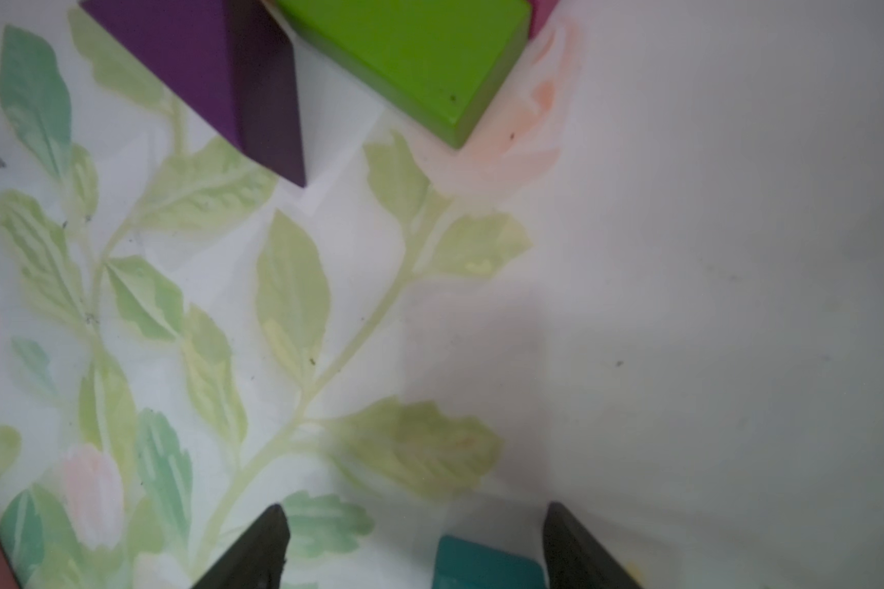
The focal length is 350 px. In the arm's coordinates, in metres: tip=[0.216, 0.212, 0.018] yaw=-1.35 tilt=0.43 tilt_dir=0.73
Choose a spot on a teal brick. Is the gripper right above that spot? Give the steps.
Teal brick: at (487, 576)
Spot straight below the gripper: (423, 498)
Offset right in the image ≈ 0.020 m
Offset up in the image ≈ -0.011 m
Image right, in the arm's axes = (cos(yaw), sin(yaw)) = (cos(-1.35), sin(-1.35)) = (0.219, -0.976)
Image up, in the arm's axes = (-sin(yaw), cos(yaw)) = (0.976, 0.219)
Move = offset right × image right + offset up × image up = 0.020 × (0.219, -0.976) + (-0.011) × (0.976, 0.219) = (-0.006, -0.022) m
Goal = tip + move = (0.216, 0.212) + (-0.006, -0.022) = (0.210, 0.190) m
Length of the move = √((-0.006)² + (-0.022)²) = 0.023 m
Lined up (within 0.02 m)? 0.023 ≥ 0.02, so no
